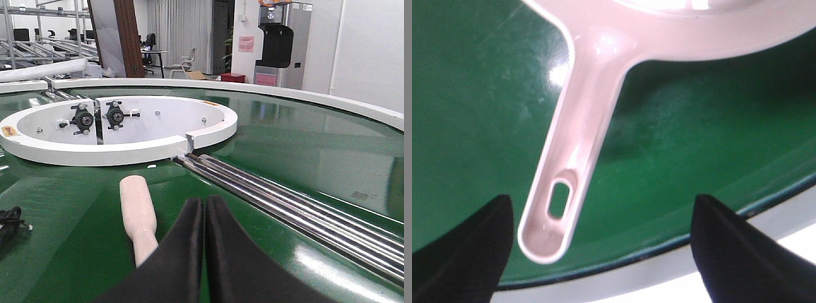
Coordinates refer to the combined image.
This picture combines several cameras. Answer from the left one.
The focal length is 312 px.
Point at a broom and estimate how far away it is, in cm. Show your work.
Pixel: (139, 211)
Edge pixels: (123, 223), (155, 216)
Size in the image = sqrt((155 - 123)**2 + (223 - 216)**2) = 33 px
Real size ~ 3.7 cm
Depth = focal length * real size / size in the image = 312 * 3.7 / 33 = 35.0 cm
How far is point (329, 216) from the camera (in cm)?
48.4
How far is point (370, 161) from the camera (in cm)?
71.0
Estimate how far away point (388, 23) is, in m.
2.90
